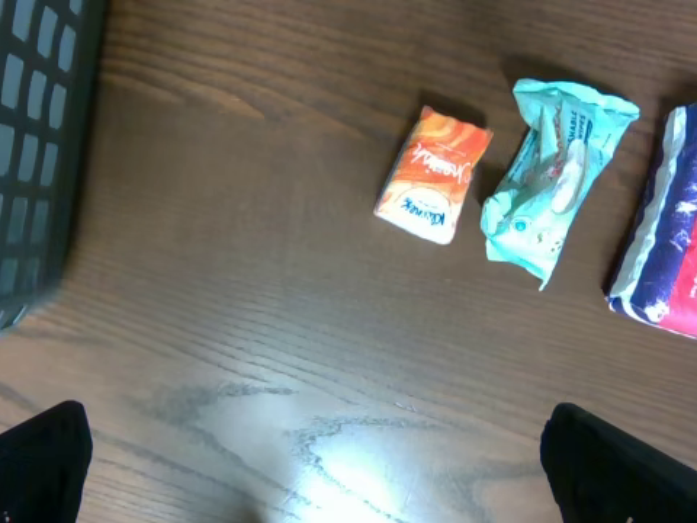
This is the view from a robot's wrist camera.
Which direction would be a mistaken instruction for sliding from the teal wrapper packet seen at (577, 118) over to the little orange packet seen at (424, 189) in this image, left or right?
right
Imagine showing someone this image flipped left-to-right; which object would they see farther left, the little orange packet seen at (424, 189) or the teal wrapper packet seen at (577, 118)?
the teal wrapper packet
